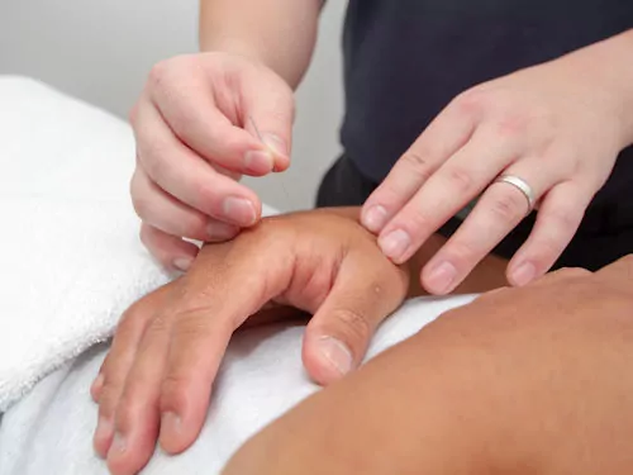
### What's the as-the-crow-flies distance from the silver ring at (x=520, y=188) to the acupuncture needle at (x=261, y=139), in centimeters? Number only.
13.2

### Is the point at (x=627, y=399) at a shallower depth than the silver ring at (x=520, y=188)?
yes

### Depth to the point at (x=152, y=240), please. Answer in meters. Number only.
0.574

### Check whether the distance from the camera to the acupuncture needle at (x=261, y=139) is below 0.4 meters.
no

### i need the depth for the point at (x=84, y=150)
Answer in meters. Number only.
0.682

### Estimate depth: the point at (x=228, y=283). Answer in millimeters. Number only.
498

